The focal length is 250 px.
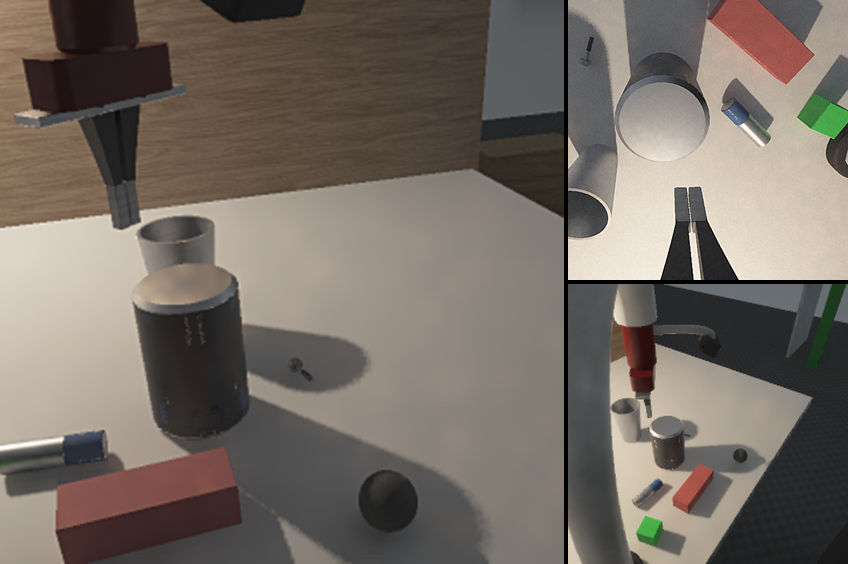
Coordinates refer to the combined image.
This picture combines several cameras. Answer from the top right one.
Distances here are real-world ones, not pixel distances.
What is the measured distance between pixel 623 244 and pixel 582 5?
1.147ft

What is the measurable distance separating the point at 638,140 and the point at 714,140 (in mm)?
152

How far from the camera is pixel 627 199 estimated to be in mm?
352

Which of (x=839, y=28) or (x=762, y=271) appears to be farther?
(x=762, y=271)

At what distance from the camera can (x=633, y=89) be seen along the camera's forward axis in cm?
17.1

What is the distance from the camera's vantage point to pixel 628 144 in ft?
0.62

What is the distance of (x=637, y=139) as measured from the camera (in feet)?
0.62

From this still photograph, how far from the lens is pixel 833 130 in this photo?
30.5 cm

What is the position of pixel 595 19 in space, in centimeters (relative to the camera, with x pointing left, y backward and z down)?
(11.5, -23.8, -12.3)

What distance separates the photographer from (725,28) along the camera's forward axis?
0.24 meters

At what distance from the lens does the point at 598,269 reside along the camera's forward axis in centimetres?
41.6

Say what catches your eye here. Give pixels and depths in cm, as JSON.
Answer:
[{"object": "cup", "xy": [579, 206], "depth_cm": 26.9}, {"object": "can", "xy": [662, 110], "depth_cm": 18.1}, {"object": "bolt", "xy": [587, 54], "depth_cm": 24.4}, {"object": "cube", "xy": [825, 116], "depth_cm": 29.4}, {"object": "battery", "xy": [746, 122], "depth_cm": 29.8}, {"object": "block", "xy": [762, 36], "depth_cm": 24.6}]

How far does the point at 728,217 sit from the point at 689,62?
0.25 m

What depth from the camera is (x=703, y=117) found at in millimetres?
189

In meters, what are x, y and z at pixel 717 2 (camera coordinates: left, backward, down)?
(-0.009, -0.252, -0.138)

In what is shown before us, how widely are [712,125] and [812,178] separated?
0.570ft
